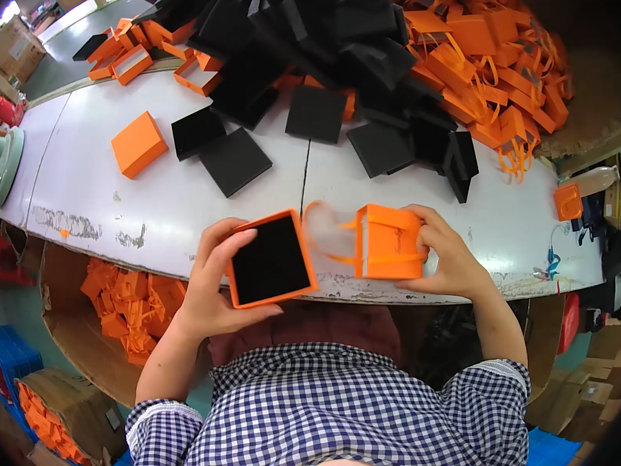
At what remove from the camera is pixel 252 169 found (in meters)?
0.328

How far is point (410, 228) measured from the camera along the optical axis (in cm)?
30.2

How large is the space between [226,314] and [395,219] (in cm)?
23.7

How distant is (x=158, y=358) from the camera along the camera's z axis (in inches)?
9.40

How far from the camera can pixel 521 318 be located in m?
0.631

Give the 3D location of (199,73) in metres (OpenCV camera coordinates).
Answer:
(-0.215, -0.310, 0.354)

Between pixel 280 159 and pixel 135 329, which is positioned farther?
pixel 135 329

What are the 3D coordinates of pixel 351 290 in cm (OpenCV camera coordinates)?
(6.1, 8.4, 34.0)

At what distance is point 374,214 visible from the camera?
0.295 meters

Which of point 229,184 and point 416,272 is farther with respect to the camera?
point 229,184

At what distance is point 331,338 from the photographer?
0.368 metres

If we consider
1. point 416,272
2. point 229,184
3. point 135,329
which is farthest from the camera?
point 135,329

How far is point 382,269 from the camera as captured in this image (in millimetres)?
288

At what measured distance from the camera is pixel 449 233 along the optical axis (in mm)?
280

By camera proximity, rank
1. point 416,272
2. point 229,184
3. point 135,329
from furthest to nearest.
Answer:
point 135,329
point 229,184
point 416,272

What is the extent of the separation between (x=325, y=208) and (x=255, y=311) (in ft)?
0.570

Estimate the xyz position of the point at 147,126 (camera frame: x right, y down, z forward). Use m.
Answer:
(-0.265, -0.172, 0.296)

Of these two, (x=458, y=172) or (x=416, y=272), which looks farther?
(x=458, y=172)

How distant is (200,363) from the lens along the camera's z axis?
556 millimetres

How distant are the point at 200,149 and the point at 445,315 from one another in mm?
704

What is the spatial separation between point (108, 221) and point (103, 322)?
0.665 metres

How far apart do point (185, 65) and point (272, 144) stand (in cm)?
25.5

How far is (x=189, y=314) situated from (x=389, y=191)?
1.109ft
